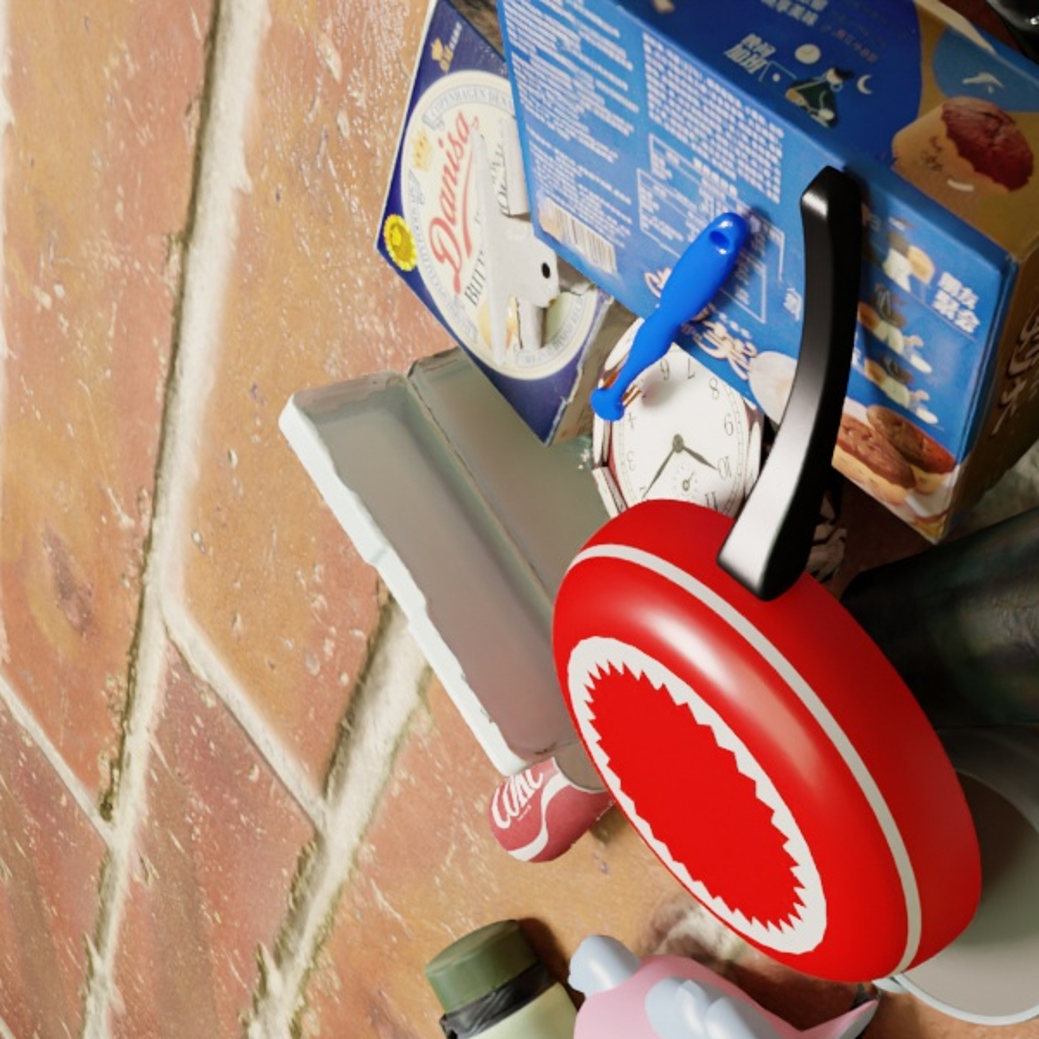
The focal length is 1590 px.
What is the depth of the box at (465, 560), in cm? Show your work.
Edge pixels: (332, 384), (577, 767)
True size ≈ 20.9 cm
Size in the image = √((577 - 332)² + (767 - 384)²) = 455 px
Depth = focal length × true size / size in the image = 1590 × 20.9 / 455 = 73.0 cm
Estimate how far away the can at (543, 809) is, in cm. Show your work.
Edge pixels: (495, 838), (599, 777)
True size ≈ 6.6 cm
Size in the image = √((599 - 495)² + (838 - 777)²) = 121 px
Depth = focal length × true size / size in the image = 1590 × 6.6 / 121 = 86.7 cm
